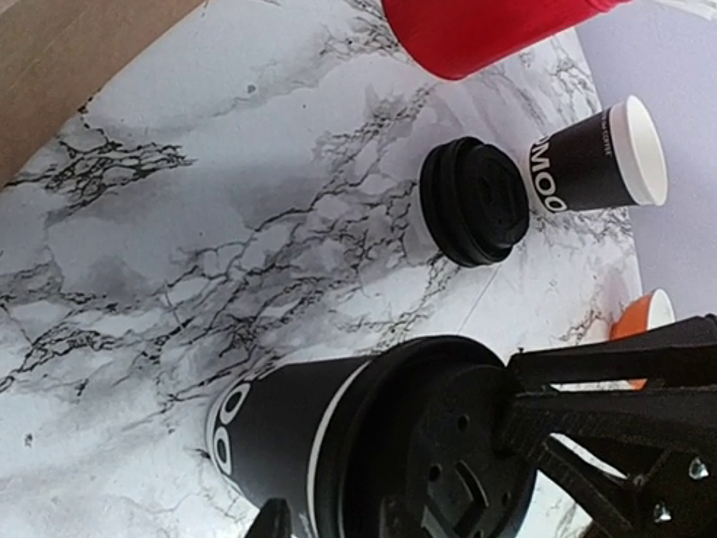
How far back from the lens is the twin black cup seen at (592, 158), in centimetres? About 33.8 centimetres.
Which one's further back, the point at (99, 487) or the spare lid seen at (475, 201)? The spare lid seen at (475, 201).
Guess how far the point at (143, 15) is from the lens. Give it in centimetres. Close to 17.9 centimetres.
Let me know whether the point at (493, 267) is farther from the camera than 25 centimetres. yes
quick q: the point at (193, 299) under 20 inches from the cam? yes
